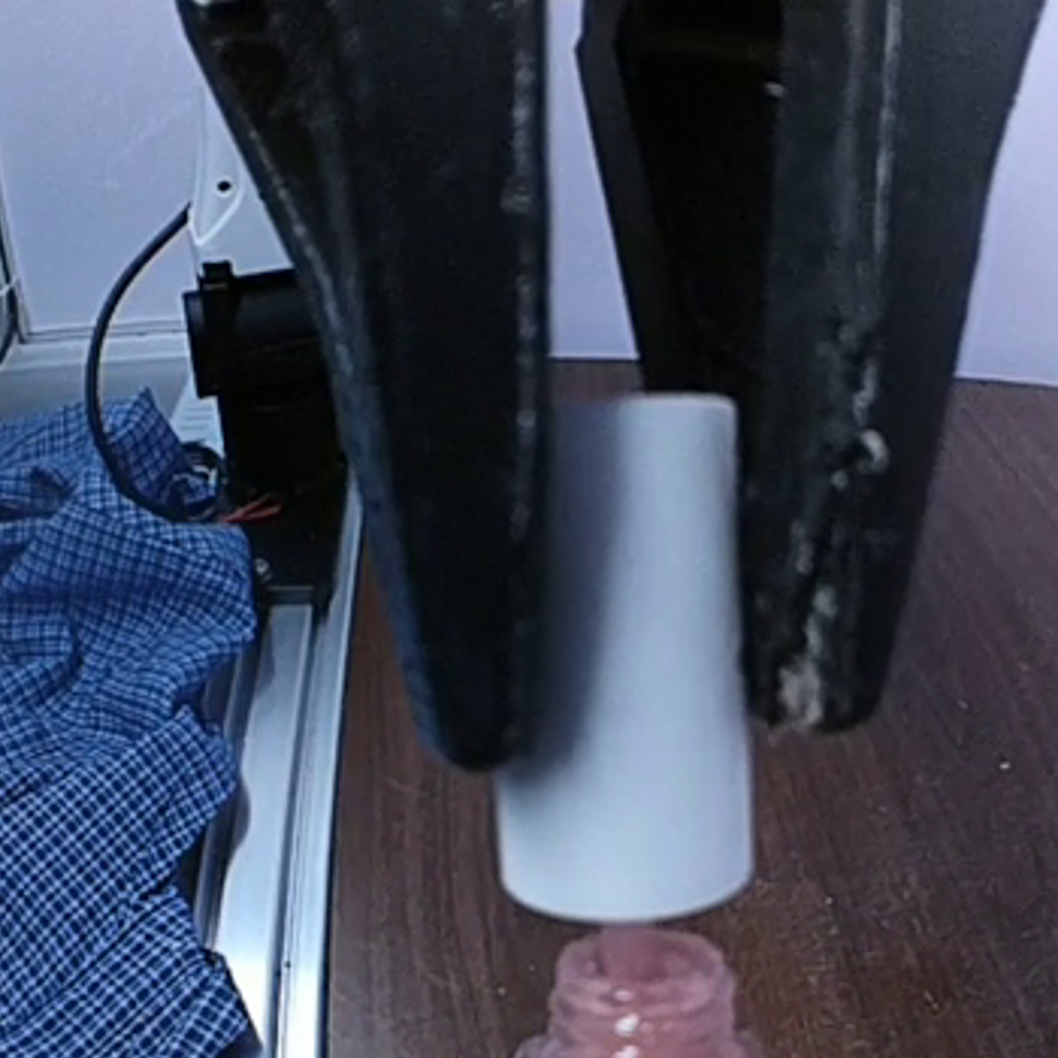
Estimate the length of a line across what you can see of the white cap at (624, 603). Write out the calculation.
Real span ≈ 3.3 cm
Endpoints: (624, 400), (624, 920)
Apparent span = 920 − 400 = 520 px
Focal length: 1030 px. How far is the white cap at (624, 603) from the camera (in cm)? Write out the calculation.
Distance = focal length × real span / apparent span = 1030 × 3.3 / 520 = 6.5 cm
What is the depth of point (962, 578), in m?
0.536
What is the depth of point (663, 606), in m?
0.062
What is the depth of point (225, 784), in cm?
36.8
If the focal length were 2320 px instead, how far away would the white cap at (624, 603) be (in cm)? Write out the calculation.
Distance = focal length × real span / apparent span = 2320 × 3.3 / 520 = 14.7 cm
